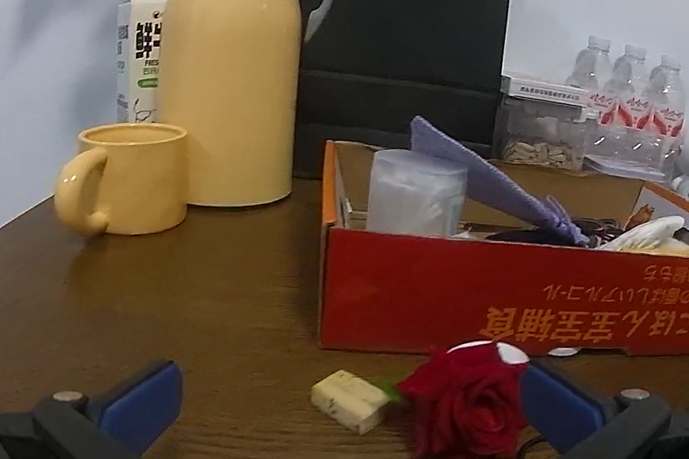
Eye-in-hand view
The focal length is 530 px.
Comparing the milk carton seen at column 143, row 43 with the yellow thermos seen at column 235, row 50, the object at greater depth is the milk carton.
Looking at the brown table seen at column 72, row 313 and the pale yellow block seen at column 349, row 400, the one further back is the brown table.
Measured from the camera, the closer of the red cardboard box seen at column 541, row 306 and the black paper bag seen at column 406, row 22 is the red cardboard box.
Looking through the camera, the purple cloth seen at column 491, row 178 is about 34cm away.
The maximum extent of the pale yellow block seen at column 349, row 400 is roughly 3cm.
